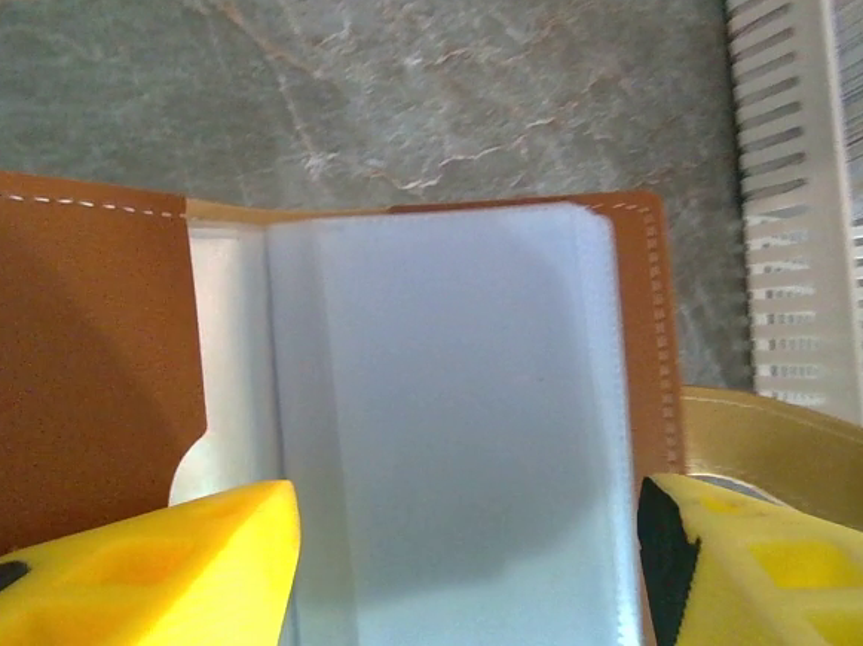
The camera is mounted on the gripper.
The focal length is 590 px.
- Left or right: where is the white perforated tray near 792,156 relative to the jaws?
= right
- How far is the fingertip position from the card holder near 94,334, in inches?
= 2.5
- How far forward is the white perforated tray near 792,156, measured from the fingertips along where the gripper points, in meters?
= 0.145
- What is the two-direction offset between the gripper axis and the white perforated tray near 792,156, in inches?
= right 4.7; up 0.9
